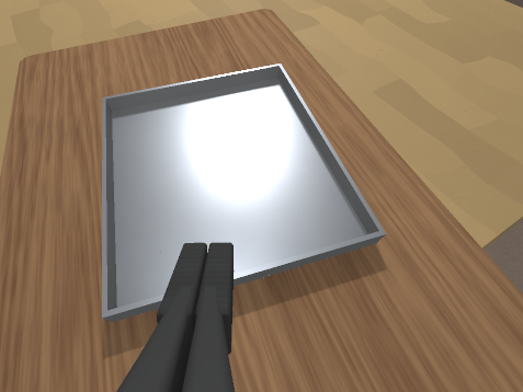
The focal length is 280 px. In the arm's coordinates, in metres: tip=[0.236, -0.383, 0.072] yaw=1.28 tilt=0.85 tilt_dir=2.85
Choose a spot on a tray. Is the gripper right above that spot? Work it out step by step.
Tray: pixel (219, 184)
Spot straight below the gripper: (226, 312)
Error right in the picture ≈ -0.008 m
Error up in the picture ≈ 0.117 m
Picture right, in the arm's axes = (cos(yaw), sin(yaw)) = (cos(1.28), sin(1.28)) = (0.287, 0.958)
Picture up, in the arm's axes = (-sin(yaw), cos(yaw)) = (-0.958, 0.287)
Move = error right × picture right + error up × picture up = -0.008 × (0.287, 0.958) + 0.117 × (-0.958, 0.287) = (-0.114, 0.026) m
Goal = tip + move = (0.236, -0.383) + (-0.114, 0.026) = (0.122, -0.357) m
Distance to move = √((-0.114)² + 0.026²) = 0.117 m
Lined up (within 0.02 m)? 0.117 ≥ 0.02, so no
